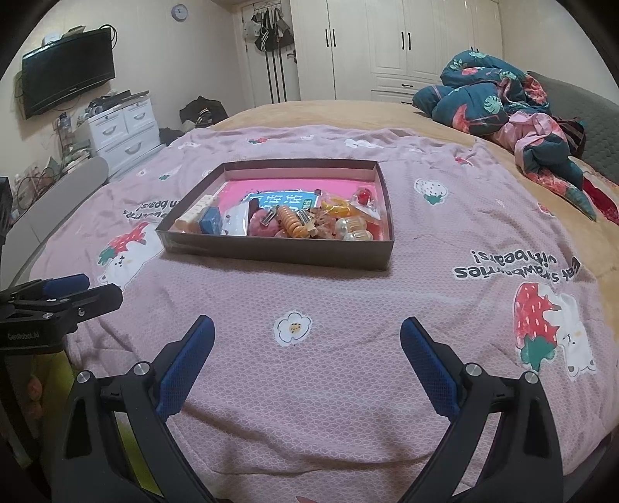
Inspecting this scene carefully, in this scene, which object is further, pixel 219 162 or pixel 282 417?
pixel 219 162

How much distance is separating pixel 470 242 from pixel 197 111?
2.498 meters

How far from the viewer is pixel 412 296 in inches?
8.38

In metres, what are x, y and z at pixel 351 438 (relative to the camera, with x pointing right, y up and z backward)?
(0.030, -0.125, -0.123)

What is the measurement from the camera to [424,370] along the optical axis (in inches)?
3.17

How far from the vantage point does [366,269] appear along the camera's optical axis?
0.252 meters

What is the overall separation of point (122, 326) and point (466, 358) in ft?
1.123

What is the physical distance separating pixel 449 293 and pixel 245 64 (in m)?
3.692

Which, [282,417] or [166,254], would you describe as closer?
[282,417]

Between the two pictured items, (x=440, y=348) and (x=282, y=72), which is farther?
(x=282, y=72)

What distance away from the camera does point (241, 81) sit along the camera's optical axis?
266.1cm

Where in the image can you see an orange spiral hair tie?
[291,225]

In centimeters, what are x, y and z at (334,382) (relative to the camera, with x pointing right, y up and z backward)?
(2.1, -9.6, -15.9)

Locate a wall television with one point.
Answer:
(68, 77)

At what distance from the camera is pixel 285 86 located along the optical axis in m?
2.639

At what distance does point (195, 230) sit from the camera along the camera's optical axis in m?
0.294

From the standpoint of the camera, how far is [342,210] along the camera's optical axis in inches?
11.48

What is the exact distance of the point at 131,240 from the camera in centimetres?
32.8

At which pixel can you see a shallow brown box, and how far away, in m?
(279,254), 0.260 m

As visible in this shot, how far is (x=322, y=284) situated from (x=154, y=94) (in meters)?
2.378

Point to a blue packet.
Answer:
(211, 221)
